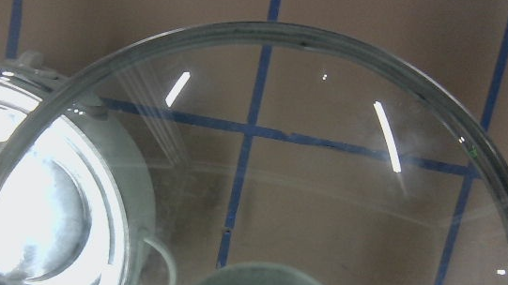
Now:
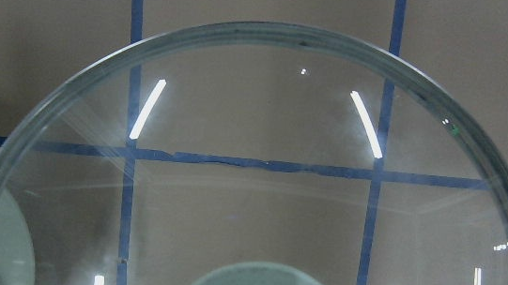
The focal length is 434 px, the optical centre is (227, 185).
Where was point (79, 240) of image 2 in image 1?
[190, 206]
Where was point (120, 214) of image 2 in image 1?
[228, 186]
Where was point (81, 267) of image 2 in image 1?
[189, 232]
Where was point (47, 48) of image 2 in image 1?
[182, 24]
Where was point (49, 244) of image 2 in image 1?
[167, 207]
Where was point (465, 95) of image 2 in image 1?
out of view
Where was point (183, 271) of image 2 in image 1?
[280, 245]
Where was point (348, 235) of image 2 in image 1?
[435, 225]
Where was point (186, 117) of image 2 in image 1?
[301, 101]
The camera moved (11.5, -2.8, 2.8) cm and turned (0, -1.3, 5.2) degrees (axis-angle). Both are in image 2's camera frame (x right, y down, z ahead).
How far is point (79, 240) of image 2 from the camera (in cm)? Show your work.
In image 1: (190, 206)
Lens distortion: small
Corrected for the turn = (190, 206) rotated by (0, 1.3, -5.2) degrees = (202, 209)
Parallax in x = 202 - 79 = 123 px
Pixels from centre = 202 - 227 = -25 px
Depth = (focal length * move right - pixels from centre * move ahead) / parallax = (434 * 11.5 - (-25) * 2.8) / 123 = (4991 - (-70)) / 123 = 5061 / 123 = 41.1 cm
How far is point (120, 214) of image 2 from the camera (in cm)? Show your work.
In image 1: (228, 186)
Lens distortion: small
Corrected for the turn = (228, 186) rotated by (0, 1.3, -5.2) degrees = (238, 185)
Parallax in x = 238 - 120 = 118 px
Pixels from centre = 238 - 227 = 11 px
Depth = (focal length * move right - pixels from centre * move ahead) / parallax = (434 * 11.5 - 11 * 2.8) / 118 = (4991 - 30.8) / 118 = 4960.2 / 118 = 42.0 cm
